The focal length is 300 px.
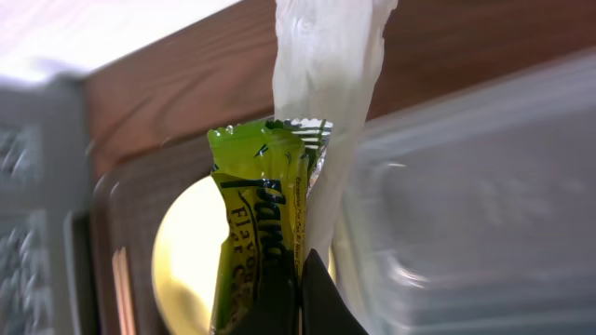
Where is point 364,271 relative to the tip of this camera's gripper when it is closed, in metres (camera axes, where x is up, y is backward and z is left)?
(-0.055, -0.162, -0.059)

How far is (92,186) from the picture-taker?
0.37 meters

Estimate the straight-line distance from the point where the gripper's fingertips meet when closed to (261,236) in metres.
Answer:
0.02

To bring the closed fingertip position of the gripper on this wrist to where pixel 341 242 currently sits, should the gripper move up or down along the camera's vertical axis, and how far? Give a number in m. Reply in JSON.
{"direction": "down", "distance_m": 0.033}

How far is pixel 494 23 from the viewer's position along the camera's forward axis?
249mm

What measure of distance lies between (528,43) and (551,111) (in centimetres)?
5.9

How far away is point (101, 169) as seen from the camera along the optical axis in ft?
1.22

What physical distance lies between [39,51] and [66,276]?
25.3 cm

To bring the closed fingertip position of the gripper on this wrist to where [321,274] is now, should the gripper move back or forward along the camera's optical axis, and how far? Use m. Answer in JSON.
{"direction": "back", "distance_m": 0.020}

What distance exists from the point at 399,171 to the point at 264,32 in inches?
7.82

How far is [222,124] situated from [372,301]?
0.22 metres

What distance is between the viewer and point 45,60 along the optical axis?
35.2 cm

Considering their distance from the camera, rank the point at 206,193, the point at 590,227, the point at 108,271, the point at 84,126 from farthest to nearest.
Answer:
the point at 84,126 → the point at 108,271 → the point at 206,193 → the point at 590,227

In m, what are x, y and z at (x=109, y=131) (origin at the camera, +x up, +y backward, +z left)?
(0.043, -0.374, 0.232)

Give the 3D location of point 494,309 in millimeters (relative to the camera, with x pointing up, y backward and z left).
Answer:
(-110, -228, -152)

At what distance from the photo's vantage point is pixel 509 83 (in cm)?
24.0

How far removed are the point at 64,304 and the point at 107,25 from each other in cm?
29.8

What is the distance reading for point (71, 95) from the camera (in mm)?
370

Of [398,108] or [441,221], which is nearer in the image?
[441,221]

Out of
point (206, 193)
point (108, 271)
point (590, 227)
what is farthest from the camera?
point (108, 271)

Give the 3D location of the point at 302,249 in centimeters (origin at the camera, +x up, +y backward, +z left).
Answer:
(-2.3, -8.3, -0.2)

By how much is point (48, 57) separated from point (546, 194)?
1.680 ft

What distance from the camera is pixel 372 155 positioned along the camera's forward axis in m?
0.26

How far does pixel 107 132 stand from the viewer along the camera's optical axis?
375 millimetres

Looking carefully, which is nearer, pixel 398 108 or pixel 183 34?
pixel 398 108

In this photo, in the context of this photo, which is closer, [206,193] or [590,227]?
[590,227]

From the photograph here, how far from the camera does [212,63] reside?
1.097 feet
